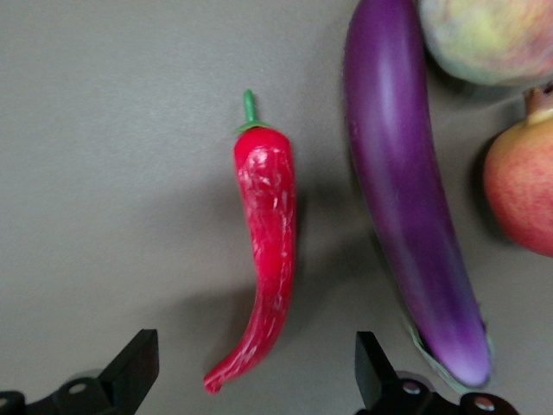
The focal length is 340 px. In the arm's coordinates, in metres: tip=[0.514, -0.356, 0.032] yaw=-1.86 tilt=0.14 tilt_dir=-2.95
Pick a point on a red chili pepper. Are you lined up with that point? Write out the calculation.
Red chili pepper: pixel (263, 163)
Spot straight below the gripper: (258, 317)
Offset right in the image ≈ 0.007 m
Offset up in the image ≈ 0.083 m
Image right, in the arm's axes = (cos(yaw), sin(yaw)) = (cos(-1.86), sin(-1.86)) = (-0.285, -0.958)
Image up, in the arm's axes = (-sin(yaw), cos(yaw)) = (0.958, -0.285)
Move = offset right · image right + offset up · image up = 0.007 · (-0.285, -0.958) + 0.083 · (0.958, -0.285) = (0.078, -0.030) m
Goal = tip + move = (0.514, -0.356) + (0.078, -0.030) = (0.592, -0.386) m
Length of the move = √(0.078² + (-0.030)²) = 0.084 m
Lined up (within 0.02 m)? 0.084 ≥ 0.02, so no
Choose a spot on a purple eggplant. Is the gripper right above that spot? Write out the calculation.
Purple eggplant: pixel (384, 71)
Spot straight below the gripper: (258, 317)
Offset right in the image ≈ 0.063 m
Offset up in the image ≈ 0.124 m
Image right, in the arm's axes = (cos(yaw), sin(yaw)) = (cos(-1.86), sin(-1.86)) = (-0.285, -0.958)
Image up, in the arm's axes = (-sin(yaw), cos(yaw)) = (0.958, -0.285)
Move = offset right · image right + offset up · image up = 0.063 · (-0.285, -0.958) + 0.124 · (0.958, -0.285) = (0.101, -0.096) m
Goal = tip + move = (0.514, -0.356) + (0.101, -0.096) = (0.615, -0.452) m
Length of the move = √(0.101² + (-0.096)²) = 0.139 m
Lined up (within 0.02 m)? 0.139 ≥ 0.02, so no
